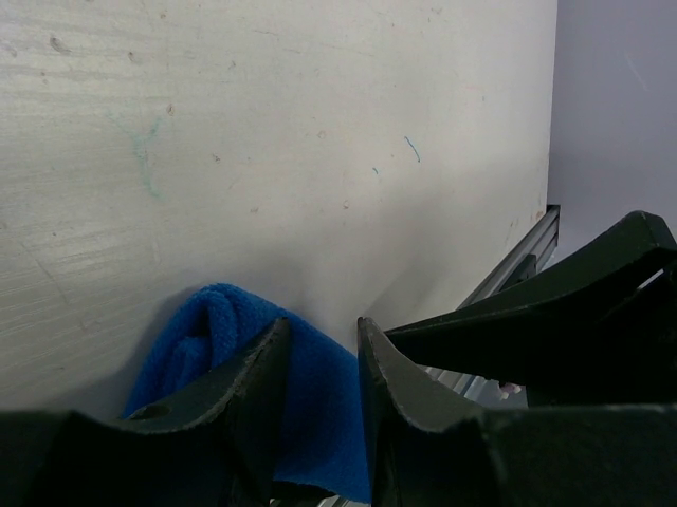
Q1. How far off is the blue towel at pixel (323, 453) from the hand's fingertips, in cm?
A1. 4.7 cm

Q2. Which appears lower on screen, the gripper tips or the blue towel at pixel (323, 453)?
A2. the blue towel at pixel (323, 453)

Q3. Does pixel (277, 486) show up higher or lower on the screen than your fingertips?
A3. lower

